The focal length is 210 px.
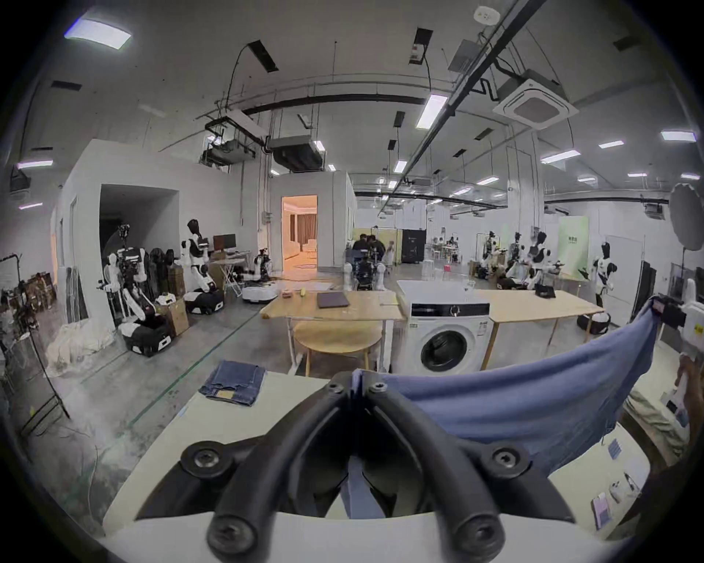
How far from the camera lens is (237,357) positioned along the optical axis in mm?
1929

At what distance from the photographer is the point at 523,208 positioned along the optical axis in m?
4.632

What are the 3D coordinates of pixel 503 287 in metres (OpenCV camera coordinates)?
(3.778, 0.122, 4.316)

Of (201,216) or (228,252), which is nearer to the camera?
(201,216)

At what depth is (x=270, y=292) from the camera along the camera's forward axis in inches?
138.28

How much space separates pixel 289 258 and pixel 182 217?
3697mm

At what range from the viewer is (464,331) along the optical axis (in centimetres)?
124.4

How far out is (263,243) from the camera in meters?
5.609

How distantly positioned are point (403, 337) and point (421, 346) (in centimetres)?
13.9

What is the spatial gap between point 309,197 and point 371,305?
534.0cm

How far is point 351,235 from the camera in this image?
6.884 metres

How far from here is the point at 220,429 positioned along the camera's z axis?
1.766ft

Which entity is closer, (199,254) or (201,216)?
(199,254)

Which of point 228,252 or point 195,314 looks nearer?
point 195,314

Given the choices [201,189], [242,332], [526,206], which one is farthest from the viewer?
[526,206]

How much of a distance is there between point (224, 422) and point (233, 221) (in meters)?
5.792

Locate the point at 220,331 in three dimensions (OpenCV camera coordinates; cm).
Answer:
(-177.5, 66.8, 239.5)

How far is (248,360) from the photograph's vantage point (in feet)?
6.230

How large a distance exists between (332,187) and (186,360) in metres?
5.516

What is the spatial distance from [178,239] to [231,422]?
4.445 m

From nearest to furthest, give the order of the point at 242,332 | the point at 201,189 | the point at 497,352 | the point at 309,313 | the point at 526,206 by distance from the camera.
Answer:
the point at 309,313
the point at 497,352
the point at 242,332
the point at 201,189
the point at 526,206

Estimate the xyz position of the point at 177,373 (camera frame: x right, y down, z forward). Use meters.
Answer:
(-1.742, 0.913, 1.465)

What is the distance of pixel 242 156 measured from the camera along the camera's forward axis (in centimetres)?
433.7
